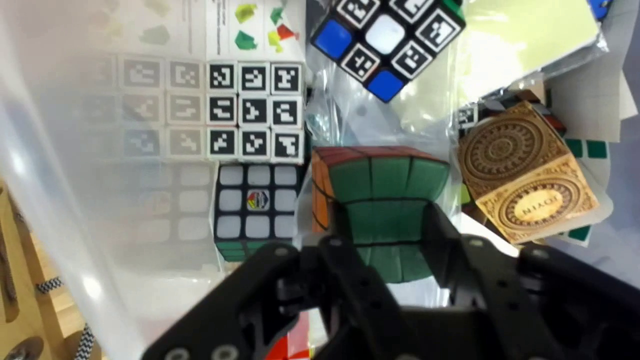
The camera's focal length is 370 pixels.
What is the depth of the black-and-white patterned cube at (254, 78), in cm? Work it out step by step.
True span ~ 1.7 cm
Edge pixels: (254, 62), (254, 92)
Span in the image = 92 - 62 = 30 px
Distance = focal length * true span / span in the image = 370 * 1.7 / 30 = 21.0 cm
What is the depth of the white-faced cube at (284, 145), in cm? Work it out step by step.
True span ~ 1.9 cm
Edge pixels: (271, 145), (304, 147)
Span in the image = sqrt((304 - 271)**2 + (147 - 145)**2) = 33 px
Distance = focal length * true span / span in the image = 370 * 1.9 / 33 = 21.3 cm
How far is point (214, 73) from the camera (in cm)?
20.9
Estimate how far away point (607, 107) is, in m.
0.241
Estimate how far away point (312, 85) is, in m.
0.225
